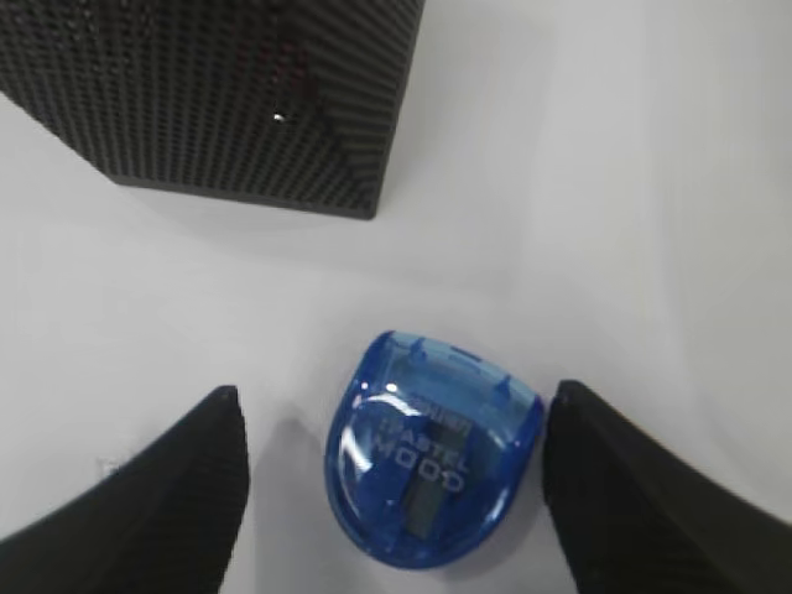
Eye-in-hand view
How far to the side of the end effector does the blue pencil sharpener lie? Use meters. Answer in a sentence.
For the fingers to line up with the blue pencil sharpener, the hand should shift 0.007 m right.

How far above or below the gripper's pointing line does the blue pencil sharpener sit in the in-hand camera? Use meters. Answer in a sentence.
In the gripper's frame, the blue pencil sharpener sits relative to its pointing line, up or down, at 0.005 m down.

